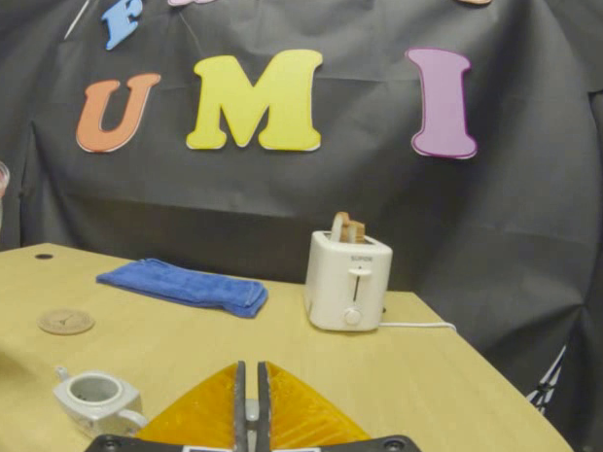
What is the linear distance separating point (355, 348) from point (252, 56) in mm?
802

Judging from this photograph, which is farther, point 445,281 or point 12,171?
point 12,171

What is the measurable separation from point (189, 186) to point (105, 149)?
1.141 feet

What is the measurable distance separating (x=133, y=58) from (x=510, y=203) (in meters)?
1.200

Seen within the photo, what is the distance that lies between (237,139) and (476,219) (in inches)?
23.87

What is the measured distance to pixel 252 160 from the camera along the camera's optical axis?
72.3 cm

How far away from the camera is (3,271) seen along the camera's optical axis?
0.465 m

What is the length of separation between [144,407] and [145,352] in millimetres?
125

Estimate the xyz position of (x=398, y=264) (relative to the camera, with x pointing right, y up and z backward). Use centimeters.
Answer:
(23.1, -10.3, -70.5)

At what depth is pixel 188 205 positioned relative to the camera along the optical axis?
744mm

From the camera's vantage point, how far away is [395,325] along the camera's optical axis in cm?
53.0

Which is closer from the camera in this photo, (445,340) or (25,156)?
(445,340)

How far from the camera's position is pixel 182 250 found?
0.759 metres

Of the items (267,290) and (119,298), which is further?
(267,290)

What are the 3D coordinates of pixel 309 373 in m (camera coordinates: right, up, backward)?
(0.016, -0.213, -0.354)

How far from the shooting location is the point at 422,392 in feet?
1.014

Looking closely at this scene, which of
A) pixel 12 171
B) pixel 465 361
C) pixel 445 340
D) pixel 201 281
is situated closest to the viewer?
pixel 465 361

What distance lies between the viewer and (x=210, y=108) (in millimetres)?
739

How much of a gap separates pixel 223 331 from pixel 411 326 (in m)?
0.341

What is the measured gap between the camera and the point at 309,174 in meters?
0.692

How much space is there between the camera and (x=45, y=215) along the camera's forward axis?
82.8cm

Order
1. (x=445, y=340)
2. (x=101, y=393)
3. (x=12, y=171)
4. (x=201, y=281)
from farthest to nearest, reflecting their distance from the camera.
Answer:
1. (x=12, y=171)
2. (x=201, y=281)
3. (x=445, y=340)
4. (x=101, y=393)

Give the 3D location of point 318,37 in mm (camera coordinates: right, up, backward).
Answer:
(65, 556, -670)
